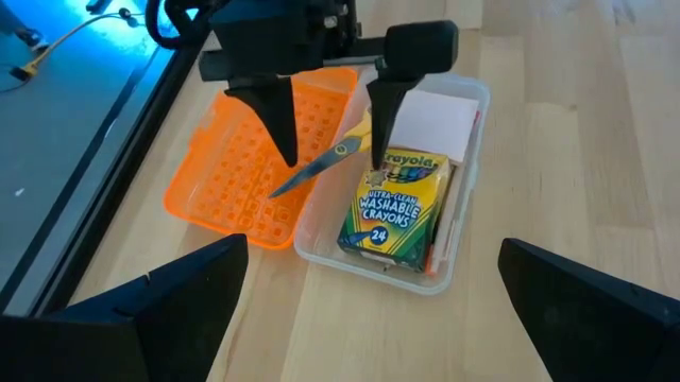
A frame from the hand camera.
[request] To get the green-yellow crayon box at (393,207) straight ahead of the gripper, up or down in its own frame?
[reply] Down.
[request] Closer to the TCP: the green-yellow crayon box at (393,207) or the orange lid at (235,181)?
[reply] The green-yellow crayon box.
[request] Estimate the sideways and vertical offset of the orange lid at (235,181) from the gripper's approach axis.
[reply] Left: 4.9 inches and down: 2.2 inches.
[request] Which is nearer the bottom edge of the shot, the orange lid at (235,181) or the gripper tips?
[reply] The gripper tips.
